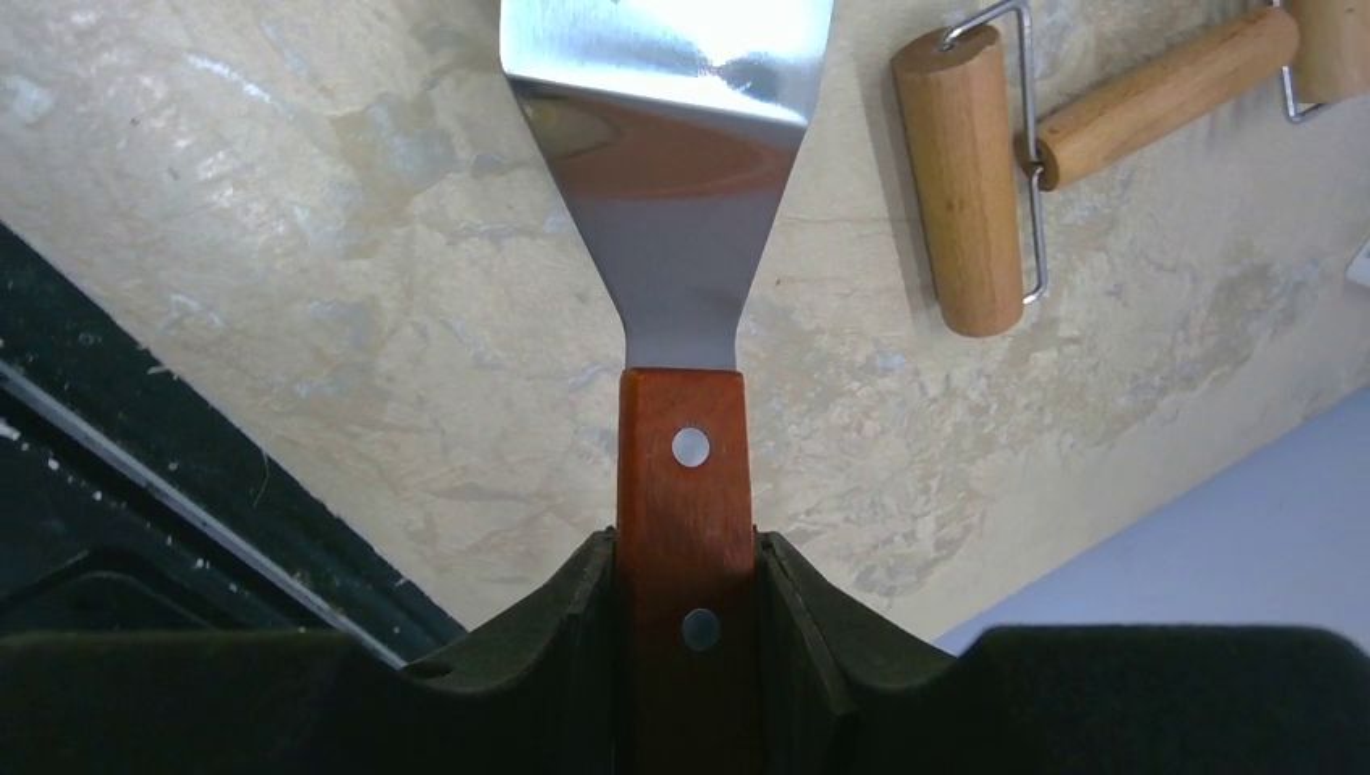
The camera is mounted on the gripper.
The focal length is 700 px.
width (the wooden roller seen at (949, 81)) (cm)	2.9
